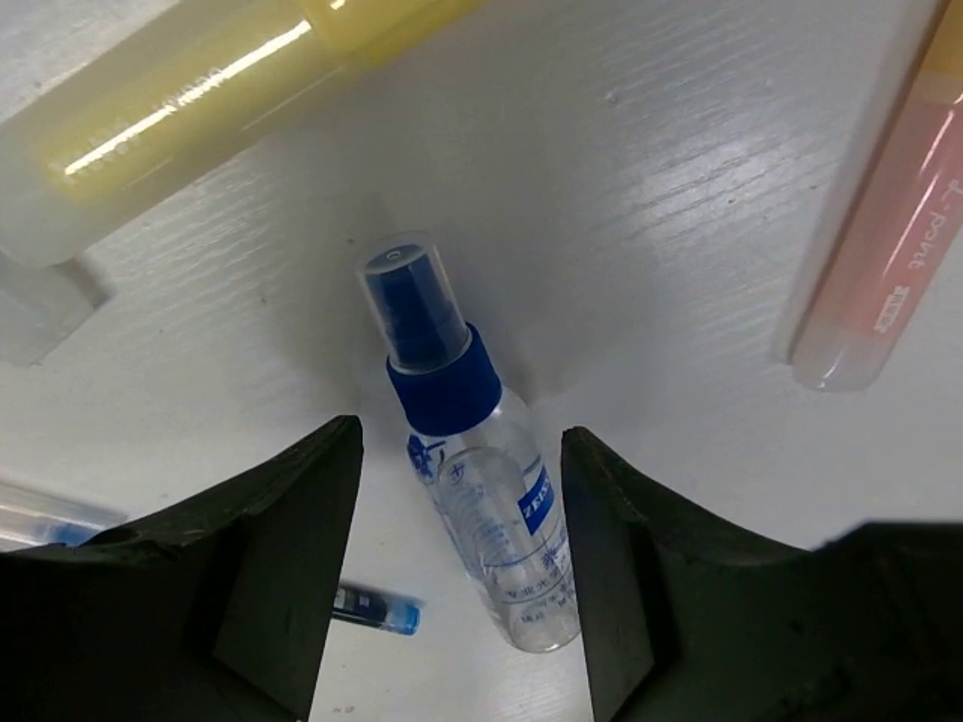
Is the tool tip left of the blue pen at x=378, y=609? No
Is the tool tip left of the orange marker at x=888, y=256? Yes
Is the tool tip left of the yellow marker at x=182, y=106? No
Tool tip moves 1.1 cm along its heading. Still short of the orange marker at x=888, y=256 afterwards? Yes
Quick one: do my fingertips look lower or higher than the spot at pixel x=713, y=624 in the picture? Higher
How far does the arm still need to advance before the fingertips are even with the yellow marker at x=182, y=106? 1.7 cm
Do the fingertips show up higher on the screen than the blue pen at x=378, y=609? Yes
